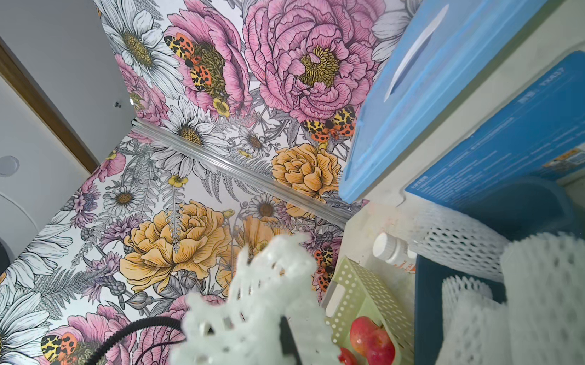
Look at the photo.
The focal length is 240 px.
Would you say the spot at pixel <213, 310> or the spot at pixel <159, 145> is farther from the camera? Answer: spot at pixel <159, 145>
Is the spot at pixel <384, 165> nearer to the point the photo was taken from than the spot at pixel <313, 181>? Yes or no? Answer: yes
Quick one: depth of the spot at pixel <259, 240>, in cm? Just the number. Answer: 84.4
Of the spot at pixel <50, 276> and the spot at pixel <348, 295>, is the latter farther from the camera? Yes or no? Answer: no
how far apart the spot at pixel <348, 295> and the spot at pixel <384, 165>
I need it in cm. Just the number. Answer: 35.9
